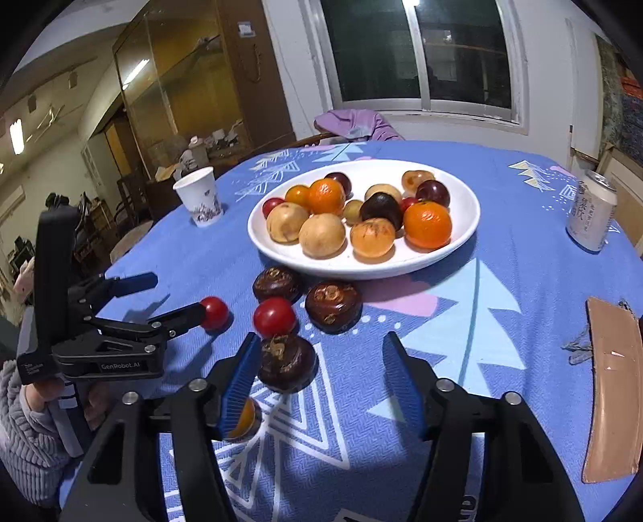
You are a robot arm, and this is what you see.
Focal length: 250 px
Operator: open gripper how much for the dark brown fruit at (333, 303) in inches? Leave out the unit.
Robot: 1.6
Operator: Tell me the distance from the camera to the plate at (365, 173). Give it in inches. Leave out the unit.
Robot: 13.6
